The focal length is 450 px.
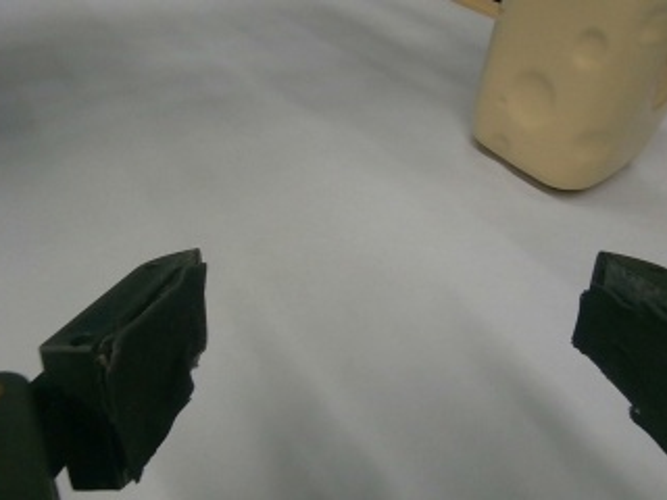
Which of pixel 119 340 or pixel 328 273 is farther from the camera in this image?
pixel 328 273

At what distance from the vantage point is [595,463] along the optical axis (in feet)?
0.487

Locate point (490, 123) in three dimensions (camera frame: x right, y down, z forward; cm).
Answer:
(8.9, -7.1, 25.3)

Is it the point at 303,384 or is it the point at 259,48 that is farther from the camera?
the point at 259,48

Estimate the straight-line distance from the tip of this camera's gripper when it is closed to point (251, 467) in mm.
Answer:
82

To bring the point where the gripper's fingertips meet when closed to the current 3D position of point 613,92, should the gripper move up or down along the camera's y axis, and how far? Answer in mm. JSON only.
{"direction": "up", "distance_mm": 77}

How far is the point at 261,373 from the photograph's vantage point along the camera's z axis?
17.0 cm

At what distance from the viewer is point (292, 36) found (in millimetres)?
382

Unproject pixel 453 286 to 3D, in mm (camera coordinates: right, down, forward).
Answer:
(53, 16, 200)

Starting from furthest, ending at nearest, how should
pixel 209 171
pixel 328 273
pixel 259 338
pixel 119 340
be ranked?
pixel 209 171, pixel 328 273, pixel 259 338, pixel 119 340

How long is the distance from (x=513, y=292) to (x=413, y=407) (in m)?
0.073

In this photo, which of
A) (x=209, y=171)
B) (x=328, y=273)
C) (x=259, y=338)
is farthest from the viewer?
(x=209, y=171)

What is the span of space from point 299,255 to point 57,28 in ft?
1.080

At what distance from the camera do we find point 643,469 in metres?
0.147

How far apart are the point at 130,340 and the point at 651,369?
8.3 centimetres

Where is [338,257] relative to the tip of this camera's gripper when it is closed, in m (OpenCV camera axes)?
(-0.010, -0.003, 0.099)

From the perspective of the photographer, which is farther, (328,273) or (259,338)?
(328,273)

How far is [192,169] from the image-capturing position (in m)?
0.253

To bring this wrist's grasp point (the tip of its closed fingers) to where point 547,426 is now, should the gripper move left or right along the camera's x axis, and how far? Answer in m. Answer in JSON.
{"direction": "right", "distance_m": 0.063}

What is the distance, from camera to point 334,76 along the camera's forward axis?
0.335 meters

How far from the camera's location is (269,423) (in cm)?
15.7

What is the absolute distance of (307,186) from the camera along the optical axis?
245 mm

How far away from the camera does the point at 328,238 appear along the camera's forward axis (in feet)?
0.717

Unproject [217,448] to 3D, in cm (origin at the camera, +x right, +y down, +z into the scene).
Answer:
(-3.8, 6.6, 15.1)

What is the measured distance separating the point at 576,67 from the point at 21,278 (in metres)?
0.261

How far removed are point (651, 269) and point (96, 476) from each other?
0.316 ft

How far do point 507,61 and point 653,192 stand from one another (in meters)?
0.116
